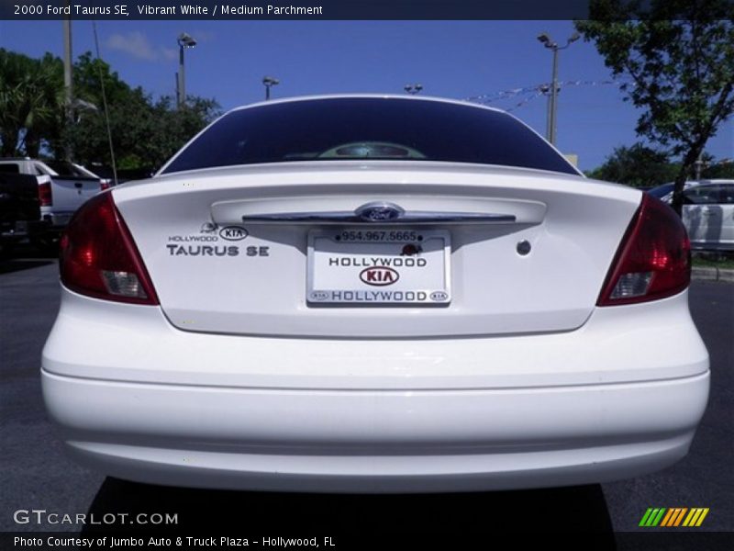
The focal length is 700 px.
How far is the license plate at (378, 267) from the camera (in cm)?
181.4
